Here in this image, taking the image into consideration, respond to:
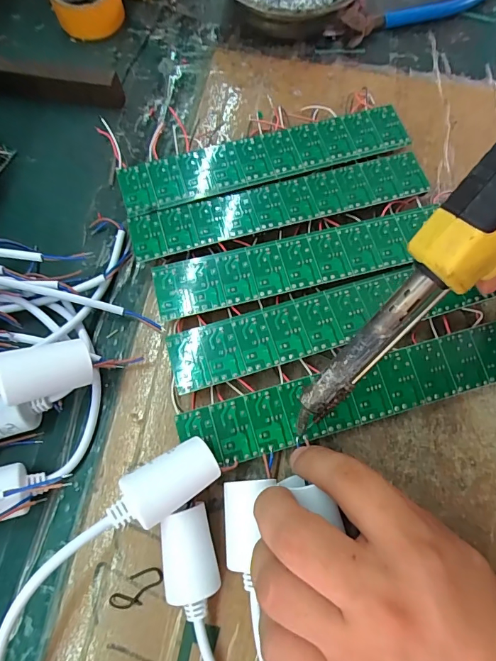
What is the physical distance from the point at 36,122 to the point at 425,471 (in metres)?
0.373

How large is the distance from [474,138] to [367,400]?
228mm

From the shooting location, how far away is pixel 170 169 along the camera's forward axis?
0.931ft

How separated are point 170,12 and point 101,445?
0.359m

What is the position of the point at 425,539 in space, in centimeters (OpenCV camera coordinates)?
(7.0, 8.3, 14.8)

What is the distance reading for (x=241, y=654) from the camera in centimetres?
19.9

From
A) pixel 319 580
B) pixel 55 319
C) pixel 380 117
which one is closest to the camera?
pixel 319 580

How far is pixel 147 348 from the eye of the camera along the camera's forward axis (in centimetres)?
25.9

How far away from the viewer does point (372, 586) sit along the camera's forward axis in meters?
0.140

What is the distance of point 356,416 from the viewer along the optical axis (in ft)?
0.742

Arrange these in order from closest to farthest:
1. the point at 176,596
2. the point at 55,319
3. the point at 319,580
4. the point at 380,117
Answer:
the point at 319,580 < the point at 176,596 < the point at 55,319 < the point at 380,117

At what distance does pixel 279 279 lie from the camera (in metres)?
0.254

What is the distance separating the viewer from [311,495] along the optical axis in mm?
189

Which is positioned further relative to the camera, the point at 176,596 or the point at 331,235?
the point at 331,235

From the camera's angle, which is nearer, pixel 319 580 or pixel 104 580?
pixel 319 580

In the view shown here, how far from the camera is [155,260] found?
263mm

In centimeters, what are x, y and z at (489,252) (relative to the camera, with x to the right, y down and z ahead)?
(9.8, -3.1, 15.7)

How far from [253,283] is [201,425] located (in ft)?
0.303

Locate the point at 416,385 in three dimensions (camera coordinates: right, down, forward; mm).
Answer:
(100, 34, 230)

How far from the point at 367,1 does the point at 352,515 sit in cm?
40.2

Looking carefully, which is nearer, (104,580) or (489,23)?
(104,580)

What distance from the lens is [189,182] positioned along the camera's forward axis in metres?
0.280
